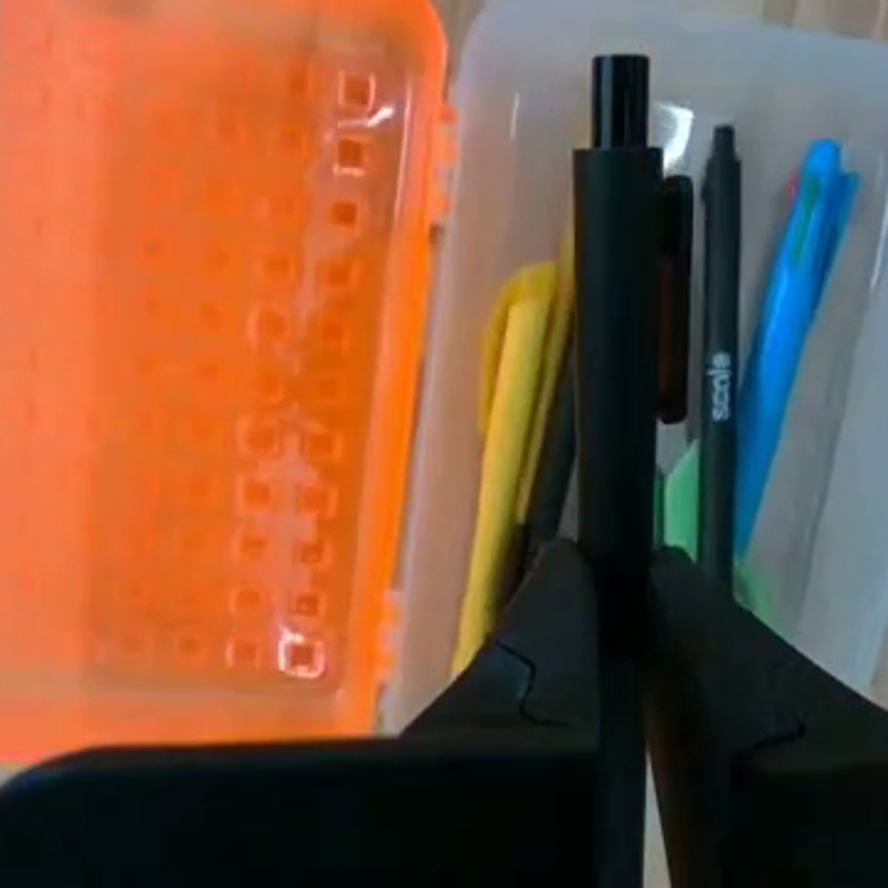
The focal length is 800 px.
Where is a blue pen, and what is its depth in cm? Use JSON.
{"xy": [827, 193], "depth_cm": 21.9}
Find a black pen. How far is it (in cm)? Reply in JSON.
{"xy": [721, 181], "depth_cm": 22.2}
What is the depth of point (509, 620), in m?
0.082
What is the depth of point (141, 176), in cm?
22.5
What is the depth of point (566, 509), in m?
0.236
